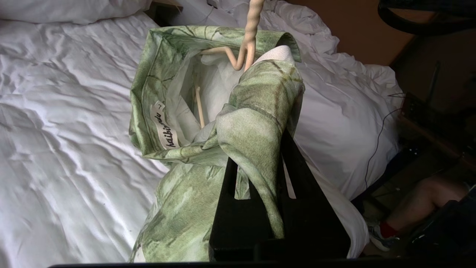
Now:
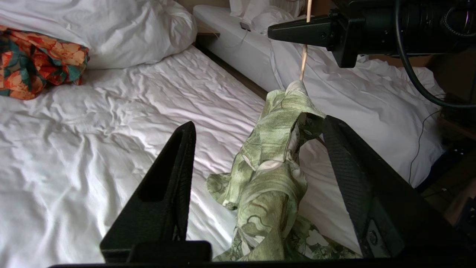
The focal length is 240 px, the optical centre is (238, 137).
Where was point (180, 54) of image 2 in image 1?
[124, 19]
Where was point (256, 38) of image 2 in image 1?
[222, 17]
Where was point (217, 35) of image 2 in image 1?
[179, 8]
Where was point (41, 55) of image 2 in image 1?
out of view
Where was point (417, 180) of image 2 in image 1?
[372, 178]
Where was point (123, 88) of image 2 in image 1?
[30, 47]
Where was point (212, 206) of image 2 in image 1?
[124, 208]
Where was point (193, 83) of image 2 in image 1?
[134, 54]
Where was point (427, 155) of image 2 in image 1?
[384, 153]
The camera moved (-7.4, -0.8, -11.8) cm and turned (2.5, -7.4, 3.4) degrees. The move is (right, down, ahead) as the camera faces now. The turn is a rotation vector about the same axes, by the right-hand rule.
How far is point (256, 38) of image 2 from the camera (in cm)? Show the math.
In image 1: (222, 17)
Lens distortion: small
Corrected for the turn = (222, 17) rotated by (-2.5, 7.4, -3.4) degrees = (246, 30)
Disparity in x = 246 − 256 = -10 px
Pixels from centre = 246 − 238 = 8 px
Depth = (focal length × move right − pixels from centre × move ahead) ÷ disparity = (240 × (-7.4) − 8 × (-11.8)) ÷ (-10) = (-1776 − (-94.4)) ÷ (-10) = -1681.6 ÷ (-10) = 168.2 cm
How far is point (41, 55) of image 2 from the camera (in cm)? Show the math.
In image 1: out of view, so can't triangulate
Depth by eye ≈ 64.9 cm
